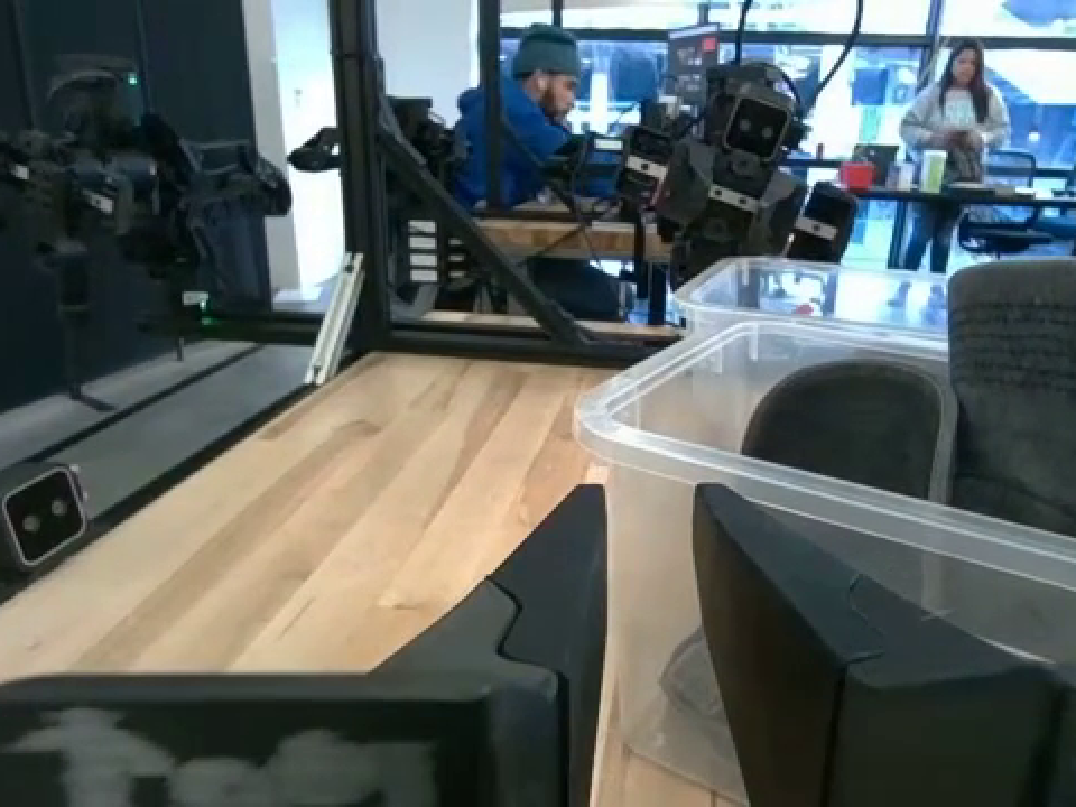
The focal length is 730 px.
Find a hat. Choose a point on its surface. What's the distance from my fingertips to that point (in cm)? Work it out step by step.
Where the fingertips would meet: at (669, 530), depth ≈ 10.9 cm
Hat: at (541, 52), depth ≈ 219.7 cm
Forward = object depth - fingertip depth = 219.7 - 10.9 = 208.8 cm
Right of the fingertips ≈ -18.4 cm
Down from the fingertips ≈ -109.2 cm
Distance = √(forward² + right² + down²) = √(208.8² + (-18.4)² + (-109.2)²) = 236.3 cm
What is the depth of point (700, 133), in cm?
57.1
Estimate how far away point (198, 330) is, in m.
0.838
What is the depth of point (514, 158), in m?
2.131
